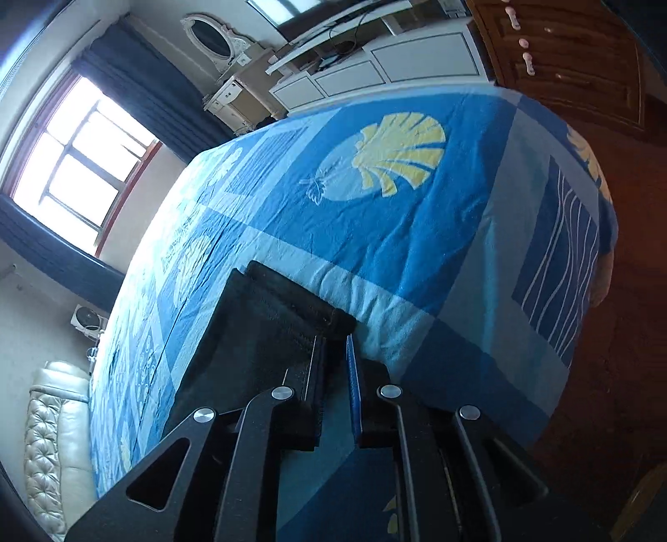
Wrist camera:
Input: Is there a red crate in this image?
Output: no
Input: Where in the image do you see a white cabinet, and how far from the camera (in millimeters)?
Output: column 374, row 66, 903 mm
